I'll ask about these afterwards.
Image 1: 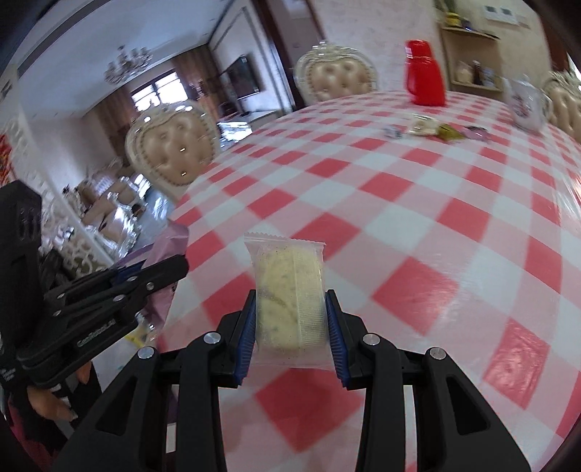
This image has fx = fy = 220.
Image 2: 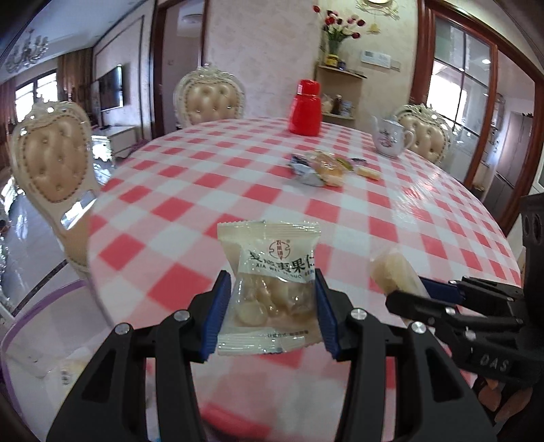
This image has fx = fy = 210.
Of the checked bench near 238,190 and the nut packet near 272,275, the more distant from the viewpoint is the checked bench.
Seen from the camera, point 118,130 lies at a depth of 230 centimeters.
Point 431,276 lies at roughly 24 centimeters from the camera.
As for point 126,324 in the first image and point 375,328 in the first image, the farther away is point 375,328 in the first image.
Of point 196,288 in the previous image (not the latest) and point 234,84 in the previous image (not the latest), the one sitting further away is point 234,84 in the previous image (not the latest).
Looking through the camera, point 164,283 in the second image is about 20 centimeters away.
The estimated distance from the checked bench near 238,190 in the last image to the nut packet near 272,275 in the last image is 29 centimeters.
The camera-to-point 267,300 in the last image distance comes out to 11 centimeters.
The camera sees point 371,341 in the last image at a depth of 6 centimeters.
